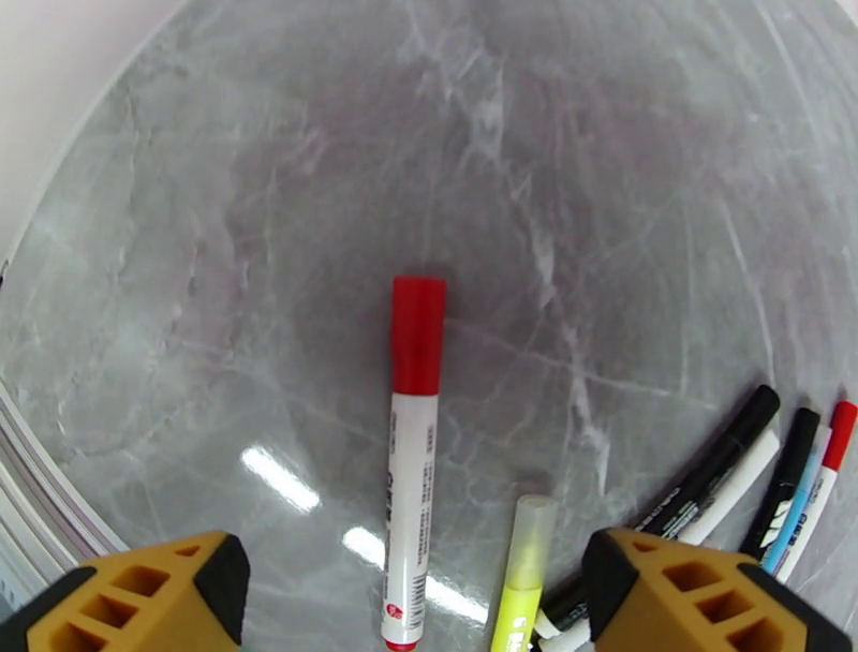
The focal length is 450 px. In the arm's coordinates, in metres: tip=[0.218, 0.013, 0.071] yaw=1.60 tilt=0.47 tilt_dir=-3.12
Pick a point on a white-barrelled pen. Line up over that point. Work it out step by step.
White-barrelled pen: pixel (409, 504)
Going straight down, the gripper lands at: (425, 483)
Error right in the picture: about -0.006 m
Error up in the picture: about -0.008 m
Picture right, in the arm's axes = (cos(yaw), sin(yaw)) = (cos(1.60), sin(1.60)) = (-0.029, 1.000)
Picture up, in the arm's axes = (-sin(yaw), cos(yaw)) = (-1.000, -0.029)
Move = error right * picture right + error up * picture up = -0.006 * (-0.029, 1.000) + (-0.008) * (-1.000, -0.029) = (0.008, -0.006) m
Goal = tip + move = (0.218, 0.013) + (0.008, -0.006) = (0.226, 0.007) m
Length of the move = sqrt(0.008^2 + (-0.006)^2) = 0.010 m
Already lined up (within 0.02 m)? 0.010 < 0.02, so yes
